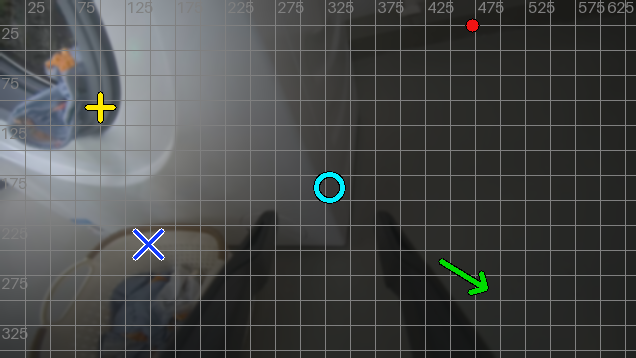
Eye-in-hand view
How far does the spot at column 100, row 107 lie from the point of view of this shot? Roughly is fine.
approx. 26 cm
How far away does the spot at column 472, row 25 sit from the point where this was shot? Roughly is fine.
approx. 71 cm
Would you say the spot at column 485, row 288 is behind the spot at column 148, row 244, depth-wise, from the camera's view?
no
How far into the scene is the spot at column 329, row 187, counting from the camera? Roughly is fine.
approx. 32 cm
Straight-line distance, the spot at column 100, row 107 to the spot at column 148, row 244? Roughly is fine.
approx. 27 cm
